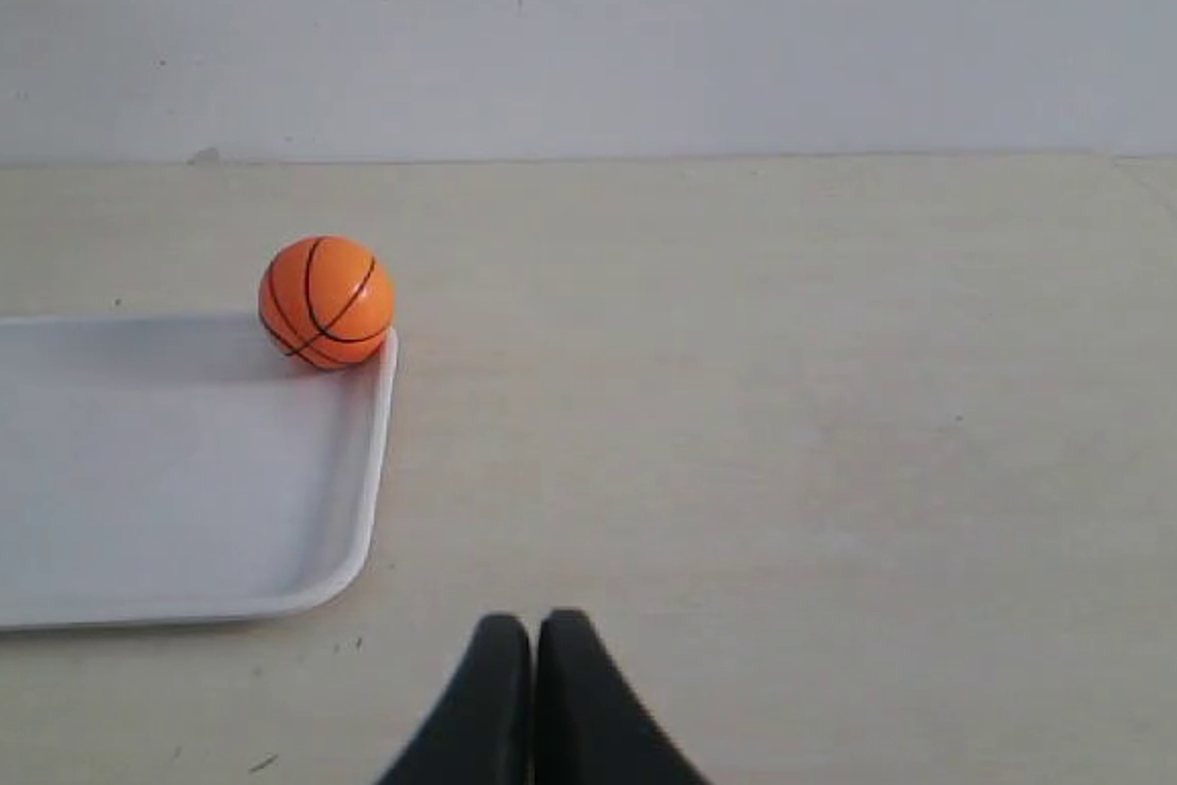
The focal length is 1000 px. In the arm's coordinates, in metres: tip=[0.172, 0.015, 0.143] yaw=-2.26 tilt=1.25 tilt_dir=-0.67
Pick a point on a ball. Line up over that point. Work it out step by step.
Ball: at (328, 304)
Spot straight below the gripper: below the picture
Offset right in the picture ≈ -0.090 m
Offset up in the picture ≈ 0.289 m
Picture right, in the arm's axes = (cos(yaw), sin(yaw)) = (cos(-2.26), sin(-2.26)) = (-0.636, -0.772)
Picture up, in the arm's axes = (-sin(yaw), cos(yaw)) = (0.772, -0.636)
Move = offset right × picture right + offset up × picture up = -0.090 × (-0.636, -0.772) + 0.289 × (0.772, -0.636) = (0.280, -0.114) m
Target = tip + move = (0.172, 0.015) + (0.280, -0.114) = (0.452, -0.099) m
Length of the move = √(0.280² + (-0.114)²) = 0.302 m
Lined up before the move (within 0.02 m)? 0.302 ≥ 0.02, so no
